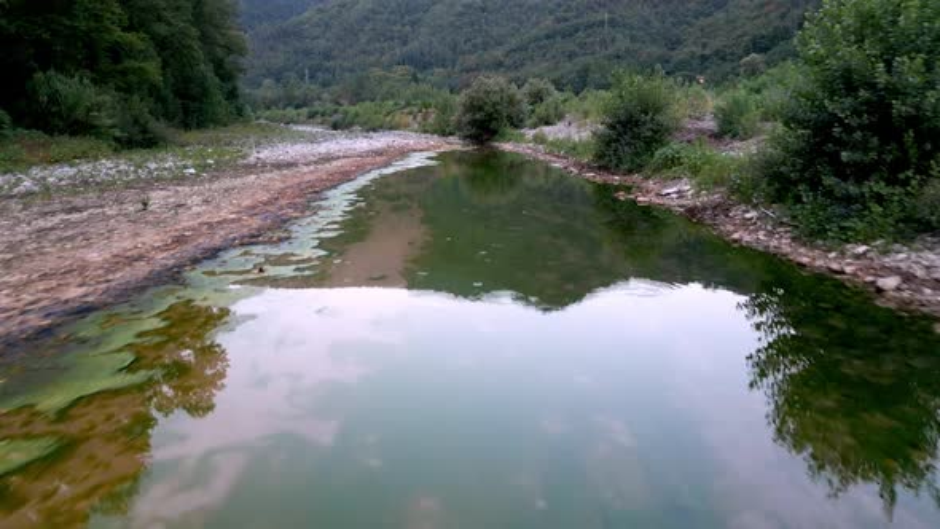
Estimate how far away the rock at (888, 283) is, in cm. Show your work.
Opposite edges: (875, 286), (902, 281)
True size: about 32.6 cm
Apparent size = sqrt((902 - 875)^2 + (286 - 281)^2) = 27 px
Focal length: about 590 px
Depth = focal length * true size / apparent size = 590 * 32.6 / 27 = 712.4 cm
